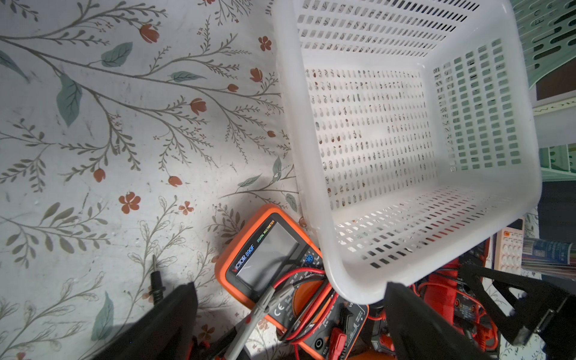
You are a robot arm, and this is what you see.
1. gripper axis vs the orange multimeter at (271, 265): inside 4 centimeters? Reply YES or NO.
NO
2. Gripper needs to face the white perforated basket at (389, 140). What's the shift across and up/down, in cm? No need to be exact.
right 15 centimeters, then up 0 centimeters
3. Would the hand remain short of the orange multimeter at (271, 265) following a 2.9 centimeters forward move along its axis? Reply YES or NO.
YES
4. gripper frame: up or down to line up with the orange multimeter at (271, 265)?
down
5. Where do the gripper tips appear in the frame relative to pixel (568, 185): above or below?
below
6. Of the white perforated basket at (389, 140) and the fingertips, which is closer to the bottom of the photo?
the fingertips
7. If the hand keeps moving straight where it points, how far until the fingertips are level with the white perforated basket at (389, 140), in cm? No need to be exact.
23 centimeters
